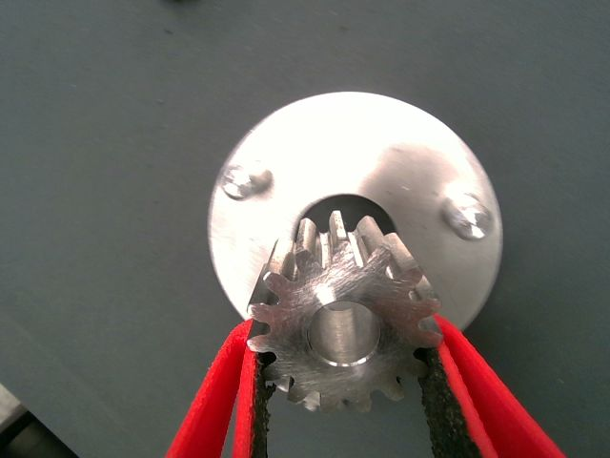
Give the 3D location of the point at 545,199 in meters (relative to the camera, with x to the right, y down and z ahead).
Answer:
(0.103, -0.015, 0.158)

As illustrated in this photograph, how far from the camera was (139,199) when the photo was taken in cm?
19.3

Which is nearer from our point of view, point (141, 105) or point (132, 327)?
point (141, 105)

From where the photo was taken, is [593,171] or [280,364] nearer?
[280,364]

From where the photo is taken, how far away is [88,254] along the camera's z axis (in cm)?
20.8

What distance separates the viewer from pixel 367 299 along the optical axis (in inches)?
2.84

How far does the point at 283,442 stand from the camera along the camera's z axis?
22.0cm

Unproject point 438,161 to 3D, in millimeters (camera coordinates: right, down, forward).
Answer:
(56, -31, 156)

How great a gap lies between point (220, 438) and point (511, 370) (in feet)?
0.543

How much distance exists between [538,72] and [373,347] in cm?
13.9

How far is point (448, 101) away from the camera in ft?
0.508

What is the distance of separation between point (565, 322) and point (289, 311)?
160mm

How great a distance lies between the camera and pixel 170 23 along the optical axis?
167 millimetres

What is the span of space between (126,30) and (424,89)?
140 mm

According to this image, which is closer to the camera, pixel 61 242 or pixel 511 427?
pixel 511 427

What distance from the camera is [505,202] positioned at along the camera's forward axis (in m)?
0.161

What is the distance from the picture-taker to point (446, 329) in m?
0.080

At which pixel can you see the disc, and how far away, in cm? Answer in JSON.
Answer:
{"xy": [286, 191], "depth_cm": 17.1}
